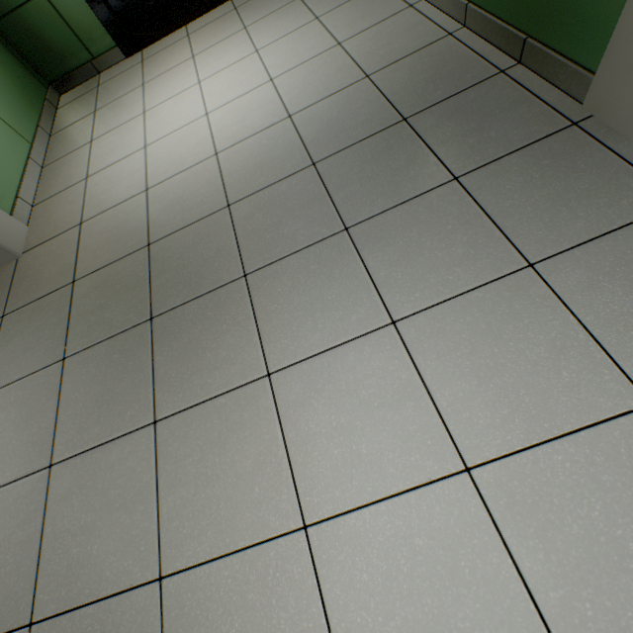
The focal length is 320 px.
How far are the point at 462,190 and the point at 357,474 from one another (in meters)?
1.16

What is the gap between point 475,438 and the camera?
914 millimetres

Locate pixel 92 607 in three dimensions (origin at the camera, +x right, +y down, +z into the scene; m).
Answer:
(-0.72, 0.94, 1.02)

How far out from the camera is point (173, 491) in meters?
1.11

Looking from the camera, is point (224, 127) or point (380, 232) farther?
point (224, 127)

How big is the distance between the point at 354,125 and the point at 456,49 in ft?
2.29

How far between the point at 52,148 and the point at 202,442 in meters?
3.10

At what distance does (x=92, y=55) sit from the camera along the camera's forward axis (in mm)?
3102

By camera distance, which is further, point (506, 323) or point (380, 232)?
point (380, 232)

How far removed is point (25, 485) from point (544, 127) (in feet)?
8.56

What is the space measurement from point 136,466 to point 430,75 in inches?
90.4

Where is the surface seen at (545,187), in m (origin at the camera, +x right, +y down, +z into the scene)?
(0.87, -0.49, 1.20)

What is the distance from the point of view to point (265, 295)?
4.47ft

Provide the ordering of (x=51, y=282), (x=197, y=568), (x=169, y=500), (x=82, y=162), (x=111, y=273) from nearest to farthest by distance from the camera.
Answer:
(x=197, y=568) → (x=169, y=500) → (x=111, y=273) → (x=51, y=282) → (x=82, y=162)

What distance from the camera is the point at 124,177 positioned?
7.09 feet

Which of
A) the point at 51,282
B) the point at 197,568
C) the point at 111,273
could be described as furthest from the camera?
the point at 51,282

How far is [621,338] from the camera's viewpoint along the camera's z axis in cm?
92

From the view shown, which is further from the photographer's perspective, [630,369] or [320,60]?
[320,60]

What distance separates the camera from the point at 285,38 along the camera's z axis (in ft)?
7.75

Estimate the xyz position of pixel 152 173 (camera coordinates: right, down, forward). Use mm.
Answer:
(-1072, -936, 2072)

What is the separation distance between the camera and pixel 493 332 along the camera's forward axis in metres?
1.03

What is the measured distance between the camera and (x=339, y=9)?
7.57 ft

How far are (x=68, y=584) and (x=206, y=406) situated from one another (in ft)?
2.34
